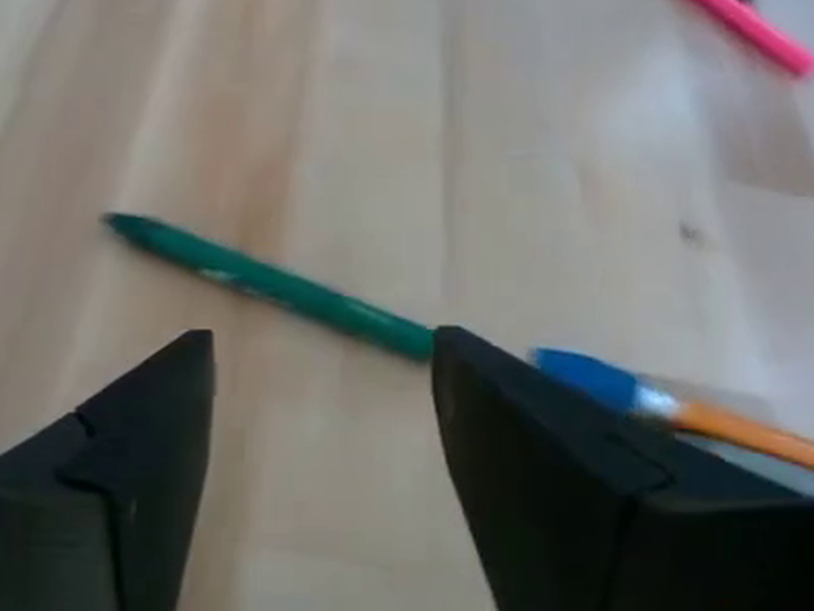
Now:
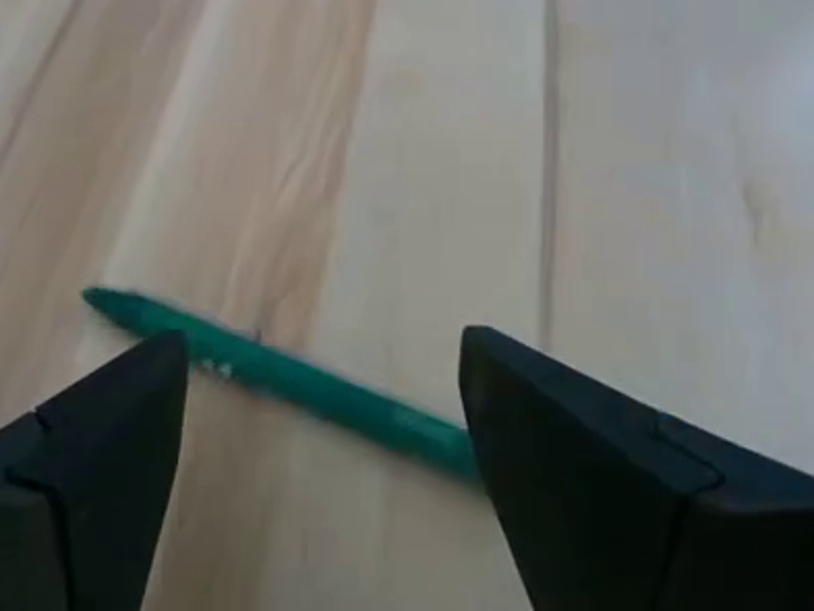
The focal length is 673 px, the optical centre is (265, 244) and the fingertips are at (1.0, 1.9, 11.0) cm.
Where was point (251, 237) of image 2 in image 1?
[232, 175]
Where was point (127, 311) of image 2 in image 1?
[140, 234]
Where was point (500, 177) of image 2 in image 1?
[413, 143]
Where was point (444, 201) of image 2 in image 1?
[375, 159]
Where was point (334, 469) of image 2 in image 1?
[305, 345]
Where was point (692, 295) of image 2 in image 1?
[542, 229]
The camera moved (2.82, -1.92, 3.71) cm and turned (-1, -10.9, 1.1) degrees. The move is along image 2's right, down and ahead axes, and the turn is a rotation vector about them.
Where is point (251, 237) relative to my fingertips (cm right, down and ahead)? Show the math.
Match in image 1: (232, 175)
Lens distortion: small
With the camera's turn undone = (232, 175) rotated by (1, 10.9, -1.1) degrees = (359, 162)
Shift in x = 359 - 251 = 108 px
Pixels from centre = 359 - 265 = 94 px
Depth = (focal length · move right - pixels from centre · move ahead) / shift = (673 · 2.82 - 94 · 3.71) / 108 = (1897.86 - 348.74) / 108 = 1549.12 / 108 = 14.3 cm
Right of the camera = (x - centre x) · depth / focal length = (251 - 265) · 14.3 / 673 = -0.3 cm
Down from the camera = (y - centre y) · depth / focal length = (237 - 244) · 14.3 / 673 = -0.1 cm
From the fingertips = (right, down, depth) - fingertips = (-0.3, -0.1, 14.3) - (1.0, 1.9, 11.0) = (-1.3, -2.0, 3.3) cm
Between the fingers? no
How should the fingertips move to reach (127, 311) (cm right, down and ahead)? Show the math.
Match in image 1: (140, 234)
Lens distortion: small
With the camera's turn undone = (140, 234) rotated by (1, 10.9, -1.1) degrees = (269, 224)
Shift in x = 269 - 127 = 142 px
Pixels from centre = 269 - 265 = 4 px
Depth = (focal length · move right - pixels from centre · move ahead) / shift = (673 · 2.82 - 4 · 3.71) / 142 = (1897.86 - 14.84) / 142 = 1883.02 / 142 = 13.3 cm
Right of the camera = (x - centre x) · depth / focal length = (127 - 265) · 13.3 / 673 = -2.7 cm
Down from the camera = (y - centre y) · depth / focal length = (311 - 244) · 13.3 / 673 = 1.3 cm
From the fingertips = (right, down, depth) - fingertips = (-2.7, 1.3, 13.3) - (1.0, 1.9, 11.0) = (-3.7, -0.6, 2.3) cm
Between the fingers? no
